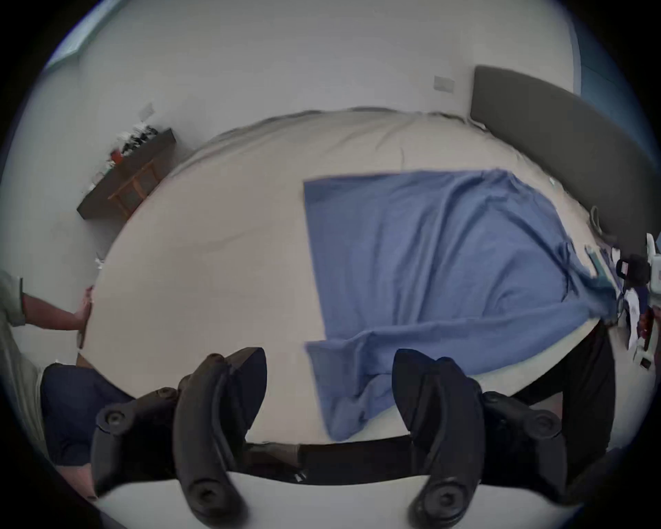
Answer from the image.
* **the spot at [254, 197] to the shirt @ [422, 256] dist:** 0.370 m.
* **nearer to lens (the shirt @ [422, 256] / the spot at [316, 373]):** The spot at [316, 373].
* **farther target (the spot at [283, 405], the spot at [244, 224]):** The spot at [244, 224].
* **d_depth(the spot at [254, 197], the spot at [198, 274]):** 0.120 m.
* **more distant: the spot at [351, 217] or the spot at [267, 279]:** The spot at [351, 217].
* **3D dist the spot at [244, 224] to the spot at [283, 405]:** 0.316 m.
